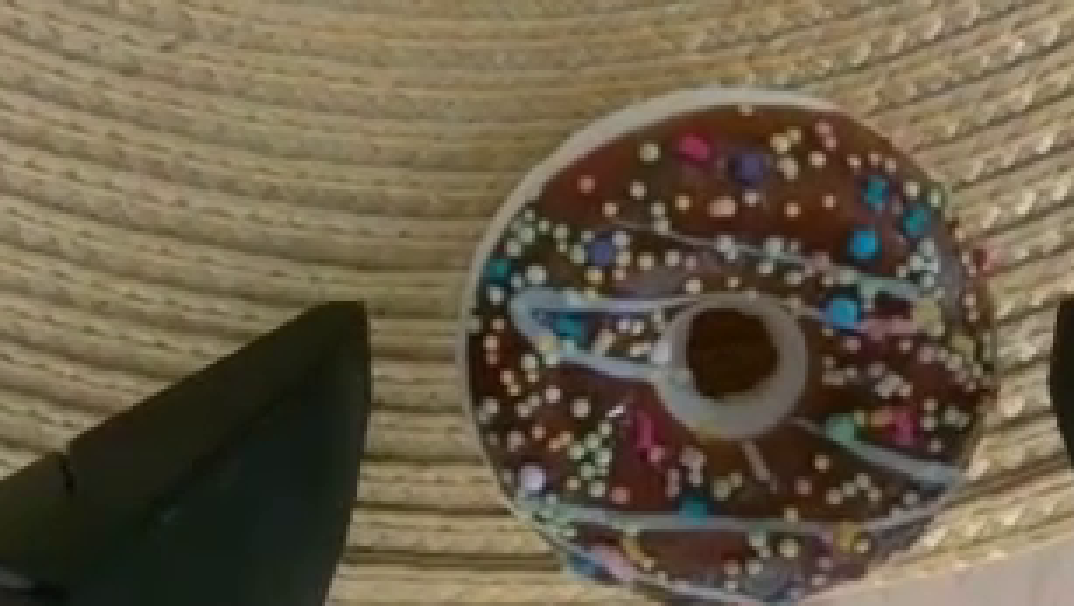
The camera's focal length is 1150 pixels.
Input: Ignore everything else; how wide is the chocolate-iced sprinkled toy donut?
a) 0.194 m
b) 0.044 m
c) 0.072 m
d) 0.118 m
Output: b
